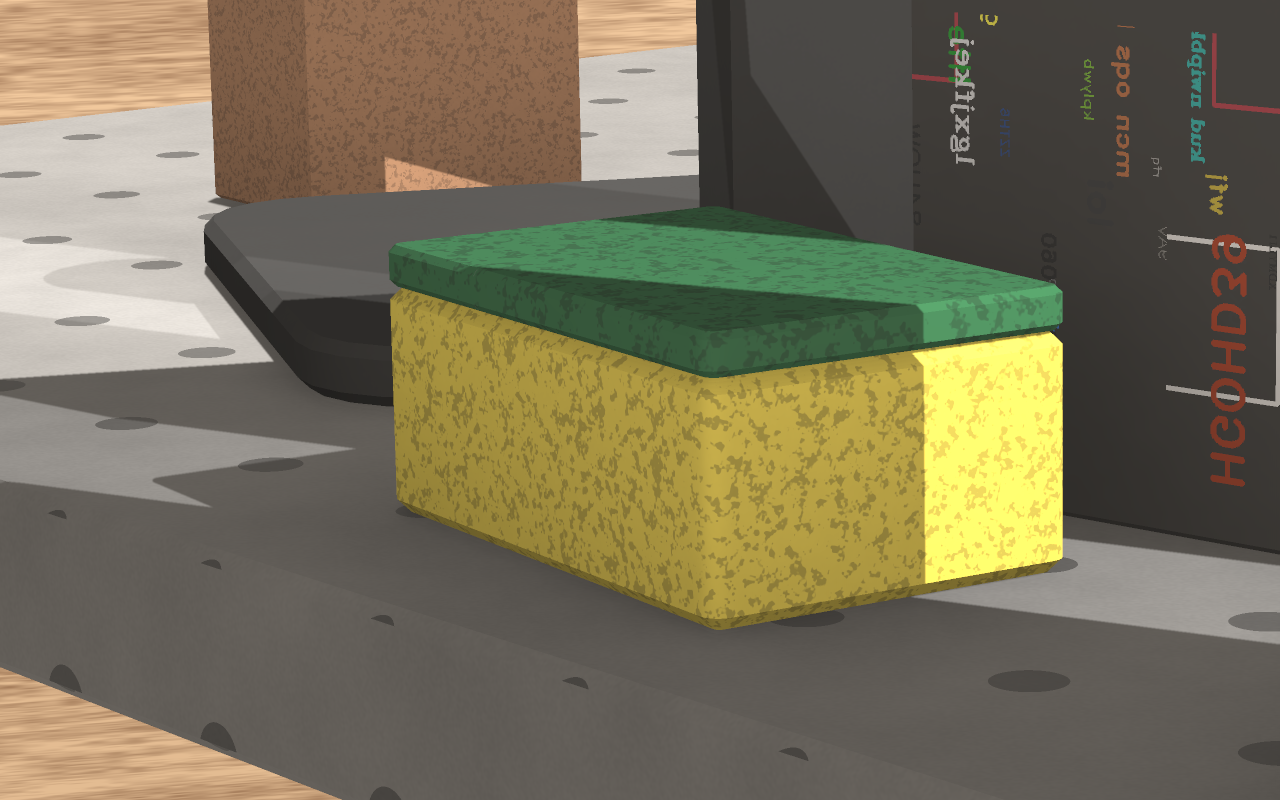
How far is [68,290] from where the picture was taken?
2.612ft

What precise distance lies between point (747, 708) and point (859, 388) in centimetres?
5.7

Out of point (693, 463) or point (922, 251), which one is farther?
point (922, 251)

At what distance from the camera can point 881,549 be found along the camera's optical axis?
54.9cm

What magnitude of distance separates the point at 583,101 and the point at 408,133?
0.170 m

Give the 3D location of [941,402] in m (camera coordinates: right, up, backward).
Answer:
(0.039, 0.000, -0.550)

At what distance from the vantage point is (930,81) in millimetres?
601

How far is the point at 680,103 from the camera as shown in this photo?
1038mm

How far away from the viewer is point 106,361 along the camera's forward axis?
72.6 centimetres

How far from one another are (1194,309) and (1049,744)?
10.7cm

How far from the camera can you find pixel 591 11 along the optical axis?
3162mm

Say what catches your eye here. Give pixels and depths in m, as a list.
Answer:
- sponge (730, 410): 0.533 m

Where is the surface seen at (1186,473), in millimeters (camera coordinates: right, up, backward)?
(75, -10, -581)

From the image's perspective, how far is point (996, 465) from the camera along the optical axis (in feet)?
1.824

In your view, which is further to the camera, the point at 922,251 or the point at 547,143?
the point at 547,143

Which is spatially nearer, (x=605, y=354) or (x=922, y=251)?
(x=605, y=354)

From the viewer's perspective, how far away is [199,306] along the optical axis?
77.7 centimetres

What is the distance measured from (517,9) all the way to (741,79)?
16.3 cm
